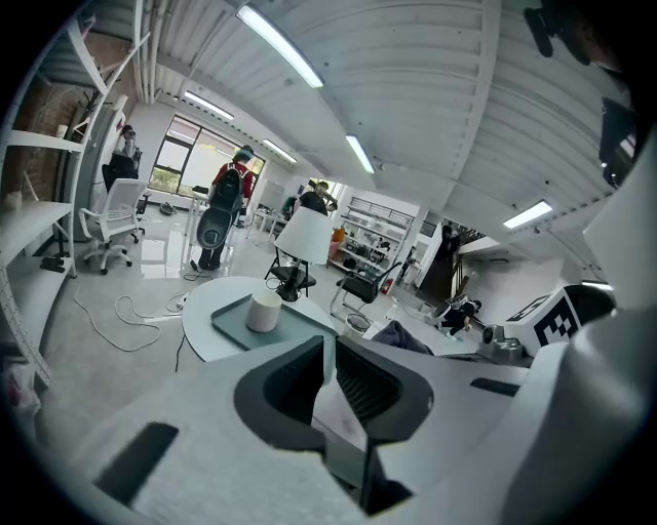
What's the z-distance of pixel x=352, y=154 from the camera in feet? Answer: 10.2 ft from the camera.
In terms of distance from the camera, does pixel x=426, y=229 exceed pixel x=324, y=118? Answer: Yes.
Which is at a greater distance from the camera, pixel x=454, y=183 or pixel x=207, y=183? Answer: Pixel x=207, y=183 is deeper.
Let me know the depth of pixel x=260, y=189. In feet, please. Answer: 15.0 ft.
What's the distance to pixel x=465, y=206 from the camera position in feet? Answer: It's roughly 9.3 ft from the lens.
Estimate the distance that separates pixel x=207, y=183 and pixel x=454, y=183. In feet, please. Answer: Somewhere around 19.3 ft.
In three-dimensional space, how far apart are pixel x=352, y=154 and pixel x=465, y=206 in feet? Answer: Estimated: 9.6 ft.
